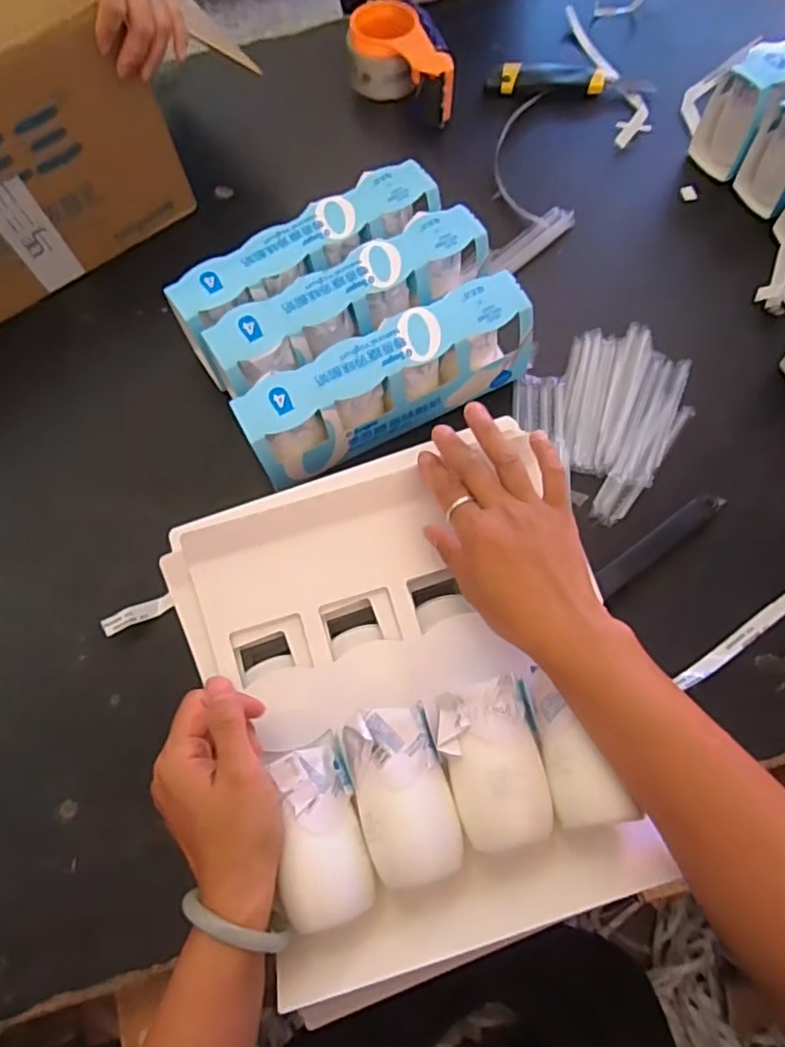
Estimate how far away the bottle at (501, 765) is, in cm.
38.1
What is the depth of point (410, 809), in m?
0.348
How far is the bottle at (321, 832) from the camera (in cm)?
37.4
